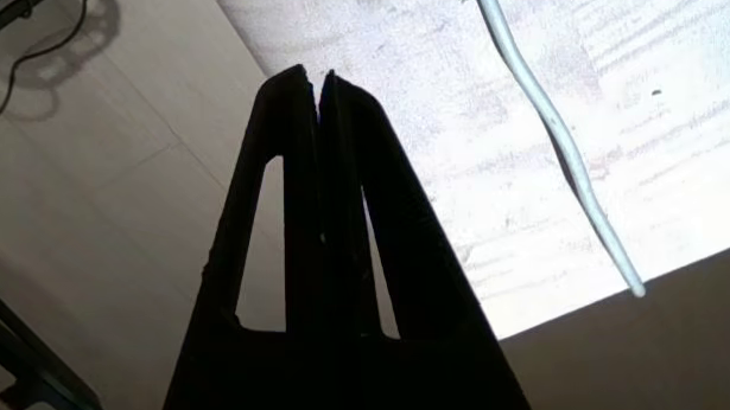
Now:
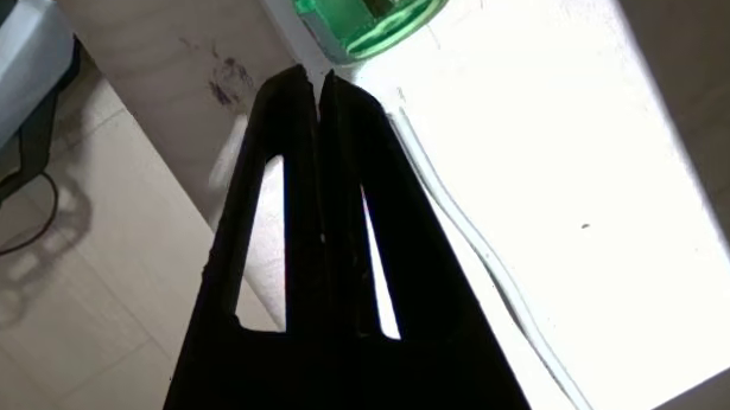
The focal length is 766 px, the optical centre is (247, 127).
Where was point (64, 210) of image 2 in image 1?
[93, 13]
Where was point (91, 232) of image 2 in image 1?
[120, 37]
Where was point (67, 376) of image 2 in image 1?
[98, 172]
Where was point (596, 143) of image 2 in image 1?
[685, 9]
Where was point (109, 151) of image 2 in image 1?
out of view
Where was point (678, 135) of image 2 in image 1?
out of view
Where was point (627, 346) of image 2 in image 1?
[676, 208]
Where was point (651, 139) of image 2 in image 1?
out of view
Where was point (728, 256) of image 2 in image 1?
out of view
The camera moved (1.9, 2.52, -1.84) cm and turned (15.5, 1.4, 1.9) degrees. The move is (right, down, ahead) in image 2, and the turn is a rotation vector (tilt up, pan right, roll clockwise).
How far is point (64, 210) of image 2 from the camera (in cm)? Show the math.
Same point in image 1: (93, 13)
Lens distortion: small
Without the rotation = (93, 13) rotated by (-15.5, -1.4, -1.9) degrees = (73, 227)
Disparity in y = 227 - 210 = 17 px
Pixels from centre = 227 - 127 = 100 px
Depth = (focal length * move down - pixels from centre * move ahead) / disparity = (766 * 2.52 - 100 * (-1.84)) / 17 = (1930.32 - (-184)) / 17 = 2114.32 / 17 = 124.4 cm
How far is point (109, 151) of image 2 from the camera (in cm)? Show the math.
Same point in image 1: out of view, so can't triangulate
Estimated depth ≈ 119.9 cm
